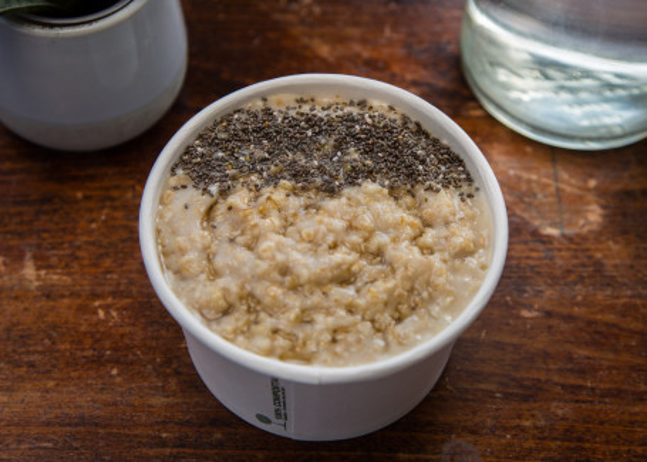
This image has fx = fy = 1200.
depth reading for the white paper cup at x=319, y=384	36 centimetres
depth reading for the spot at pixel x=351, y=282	38 centimetres
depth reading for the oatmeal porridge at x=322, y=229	38 centimetres
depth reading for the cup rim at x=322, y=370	35 centimetres
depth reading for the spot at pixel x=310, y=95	43 centimetres
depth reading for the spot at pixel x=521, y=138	48 centimetres
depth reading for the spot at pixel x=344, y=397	37 centimetres
